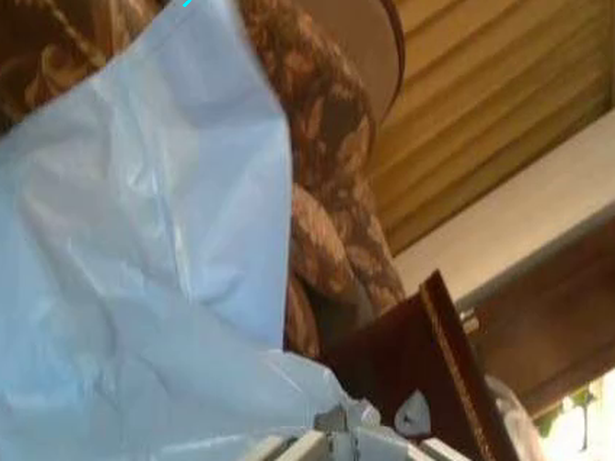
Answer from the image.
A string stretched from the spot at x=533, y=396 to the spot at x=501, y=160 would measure 128 cm.
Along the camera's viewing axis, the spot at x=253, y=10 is 152 cm out.
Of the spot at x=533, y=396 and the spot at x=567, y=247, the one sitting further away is the spot at x=533, y=396.
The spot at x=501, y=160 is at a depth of 345 cm.
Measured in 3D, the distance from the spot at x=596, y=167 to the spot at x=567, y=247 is 49 cm.
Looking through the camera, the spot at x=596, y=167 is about 277 cm away.
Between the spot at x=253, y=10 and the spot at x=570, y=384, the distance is 270 cm.
